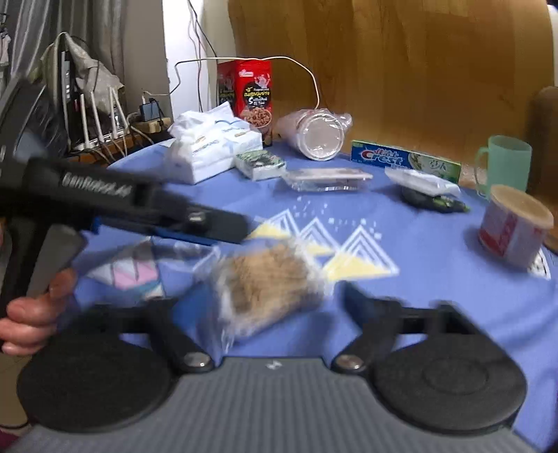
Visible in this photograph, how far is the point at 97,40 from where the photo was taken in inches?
25.14

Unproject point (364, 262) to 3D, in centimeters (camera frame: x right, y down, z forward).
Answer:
(7.0, 3.3, 18.8)

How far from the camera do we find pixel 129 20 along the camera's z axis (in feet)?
1.981

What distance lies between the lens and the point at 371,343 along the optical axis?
6.3 centimetres

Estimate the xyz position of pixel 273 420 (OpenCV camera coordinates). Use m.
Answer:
(0.000, 0.038, 0.038)

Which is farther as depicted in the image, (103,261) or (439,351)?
(103,261)

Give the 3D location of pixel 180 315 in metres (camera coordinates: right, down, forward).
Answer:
(-0.033, 0.034, 0.083)

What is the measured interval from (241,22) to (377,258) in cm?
70.4

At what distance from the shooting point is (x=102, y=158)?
592 millimetres

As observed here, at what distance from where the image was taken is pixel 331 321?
0.425 ft

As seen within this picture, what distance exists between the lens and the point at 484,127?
341 millimetres

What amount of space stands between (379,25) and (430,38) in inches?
4.27

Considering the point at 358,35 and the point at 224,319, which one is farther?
the point at 358,35

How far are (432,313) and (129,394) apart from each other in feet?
0.305

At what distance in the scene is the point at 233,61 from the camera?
17.15 inches

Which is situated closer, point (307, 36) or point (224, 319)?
point (224, 319)

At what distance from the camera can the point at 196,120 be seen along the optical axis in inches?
14.11

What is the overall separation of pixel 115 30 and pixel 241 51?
558 mm

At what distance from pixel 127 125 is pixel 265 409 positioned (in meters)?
0.849

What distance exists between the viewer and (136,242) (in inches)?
9.12

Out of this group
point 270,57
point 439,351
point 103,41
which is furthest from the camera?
point 103,41

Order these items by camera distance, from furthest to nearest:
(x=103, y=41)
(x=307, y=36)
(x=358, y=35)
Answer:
(x=103, y=41) → (x=307, y=36) → (x=358, y=35)

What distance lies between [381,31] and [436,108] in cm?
19.3
